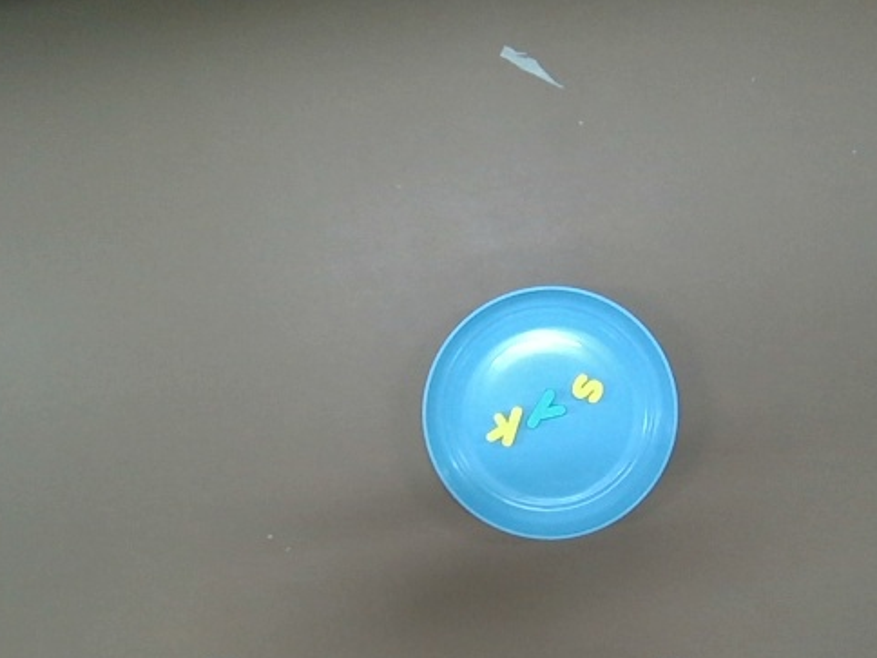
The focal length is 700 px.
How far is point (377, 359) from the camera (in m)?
0.565
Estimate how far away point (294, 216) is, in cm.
55.4
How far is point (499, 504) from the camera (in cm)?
55.9
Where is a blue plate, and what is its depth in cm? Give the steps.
Location: (549, 396)
Endpoints: (423, 412), (678, 412)
Apparent span = 678 - 423 = 255 px
Real span ≈ 19.8 cm
Depth = focal length · real span / apparent span = 700 · 19.8 / 255 = 54.4 cm
